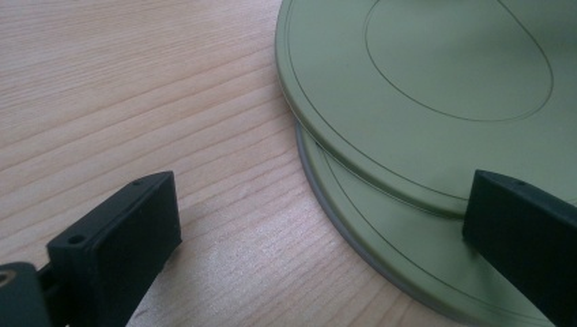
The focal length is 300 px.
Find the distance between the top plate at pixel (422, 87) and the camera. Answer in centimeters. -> 11.6 centimeters
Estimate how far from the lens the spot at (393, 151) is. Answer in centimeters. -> 9.8 centimeters
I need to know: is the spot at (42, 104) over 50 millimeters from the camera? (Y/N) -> Y
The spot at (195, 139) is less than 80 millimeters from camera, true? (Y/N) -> N
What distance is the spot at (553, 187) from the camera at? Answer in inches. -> 3.8 inches
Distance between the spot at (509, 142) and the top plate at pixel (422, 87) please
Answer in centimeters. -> 3.6 centimeters
